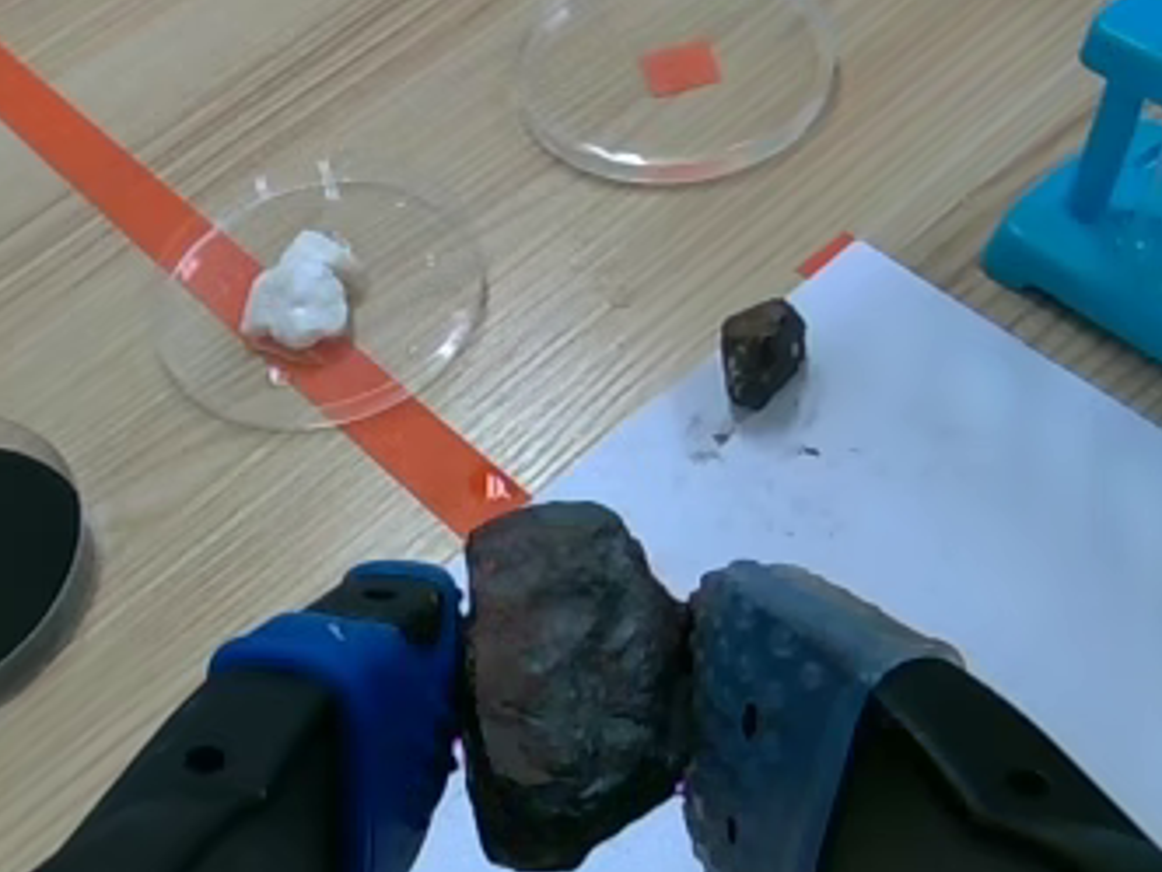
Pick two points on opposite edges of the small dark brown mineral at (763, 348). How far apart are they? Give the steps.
True size ≈ 2.2 cm
Endpoints: (758, 305), (769, 398)
Size in the image = √((769 − 758)² + (398 − 305)²) = 94 px
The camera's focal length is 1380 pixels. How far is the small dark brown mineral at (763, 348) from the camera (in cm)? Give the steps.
Distance = focal length × true size / size in the image = 1380 × 2.2 / 94 = 32.3 cm
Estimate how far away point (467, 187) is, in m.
0.40
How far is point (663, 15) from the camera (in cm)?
41.9
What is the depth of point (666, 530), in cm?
32.4
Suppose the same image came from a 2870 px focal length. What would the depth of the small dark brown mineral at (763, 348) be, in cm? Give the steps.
Distance = focal length × true size / size in the image = 2870 × 2.2 / 94 = 67.2 cm
